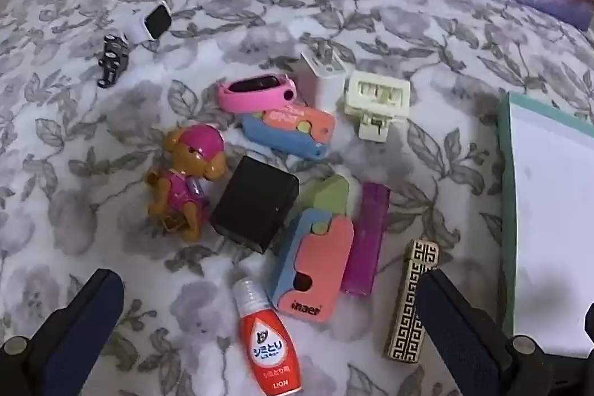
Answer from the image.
- true width of the black block at (255, 204): 42 mm
- the purple lighter at (360, 269) → the black block at (255, 204) length: 79 mm
- the red bottle at (267, 343) camera range: 177 mm
